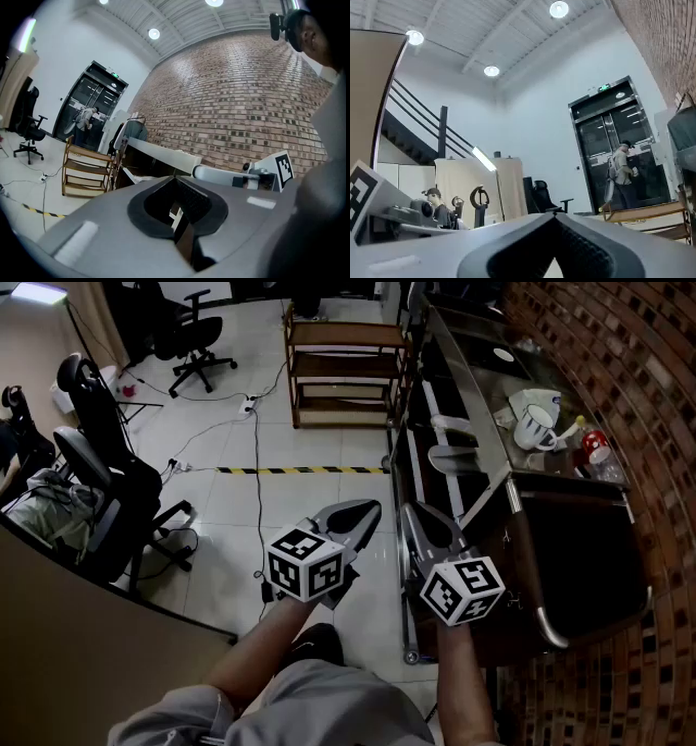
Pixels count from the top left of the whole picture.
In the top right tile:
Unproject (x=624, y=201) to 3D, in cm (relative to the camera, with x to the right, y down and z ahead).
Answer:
(244.0, 159.5, 316.8)

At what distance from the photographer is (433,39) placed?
4596 mm

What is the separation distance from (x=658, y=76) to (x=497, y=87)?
6.24 metres

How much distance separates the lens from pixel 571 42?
459.7 centimetres

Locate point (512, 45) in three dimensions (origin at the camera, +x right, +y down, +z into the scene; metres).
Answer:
(-0.504, -3.388, 5.288)

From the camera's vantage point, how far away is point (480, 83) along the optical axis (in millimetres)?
6481

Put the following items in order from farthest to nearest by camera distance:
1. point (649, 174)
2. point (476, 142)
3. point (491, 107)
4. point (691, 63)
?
point (491, 107), point (476, 142), point (649, 174), point (691, 63)

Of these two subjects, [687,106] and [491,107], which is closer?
[687,106]

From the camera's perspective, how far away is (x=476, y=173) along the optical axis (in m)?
3.34

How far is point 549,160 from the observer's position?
4.84 metres

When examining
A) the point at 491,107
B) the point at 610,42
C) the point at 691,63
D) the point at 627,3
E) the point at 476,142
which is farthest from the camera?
the point at 491,107

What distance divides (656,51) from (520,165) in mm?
3661

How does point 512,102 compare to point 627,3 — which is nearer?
point 627,3

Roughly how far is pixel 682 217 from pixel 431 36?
7.88 m

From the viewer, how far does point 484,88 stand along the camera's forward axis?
6538mm

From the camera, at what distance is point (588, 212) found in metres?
3.74

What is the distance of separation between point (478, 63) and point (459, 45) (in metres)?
1.01

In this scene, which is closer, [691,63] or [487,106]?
[691,63]

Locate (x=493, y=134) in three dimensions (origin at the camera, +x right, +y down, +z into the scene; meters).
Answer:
(-1.119, -0.156, 6.057)

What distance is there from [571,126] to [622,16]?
341.8 centimetres

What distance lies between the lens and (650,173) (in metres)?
2.79

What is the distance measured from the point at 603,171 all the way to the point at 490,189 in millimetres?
2841

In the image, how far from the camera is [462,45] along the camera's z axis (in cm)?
507.7
